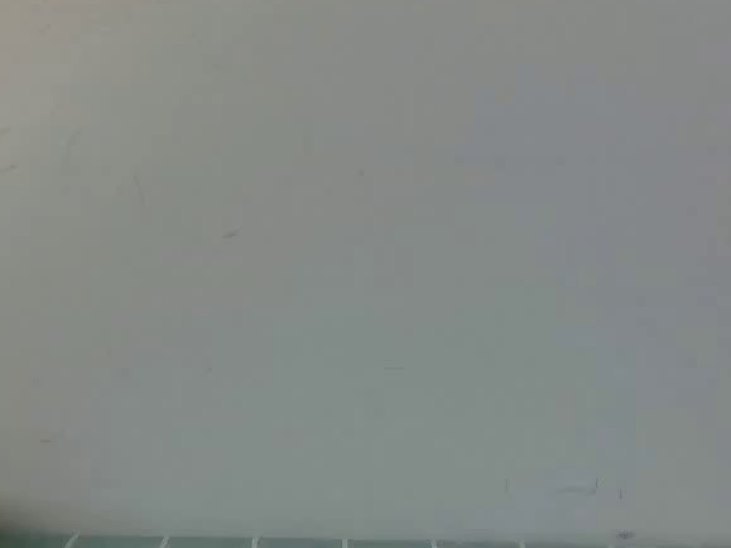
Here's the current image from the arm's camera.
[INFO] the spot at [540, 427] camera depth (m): 0.605
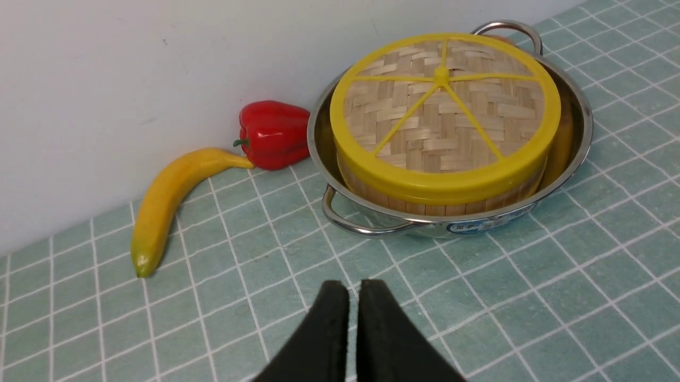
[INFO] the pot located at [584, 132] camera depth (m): 0.441
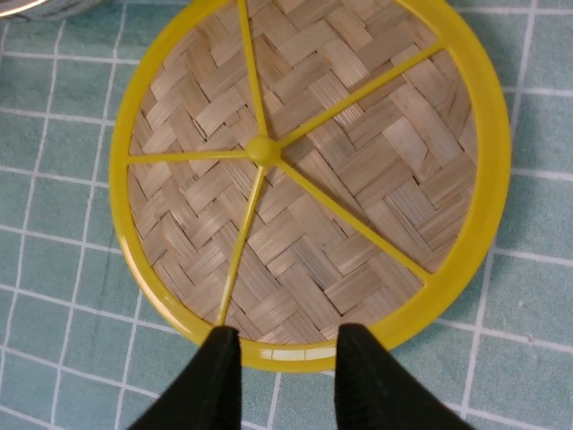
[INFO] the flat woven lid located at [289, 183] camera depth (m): 0.276
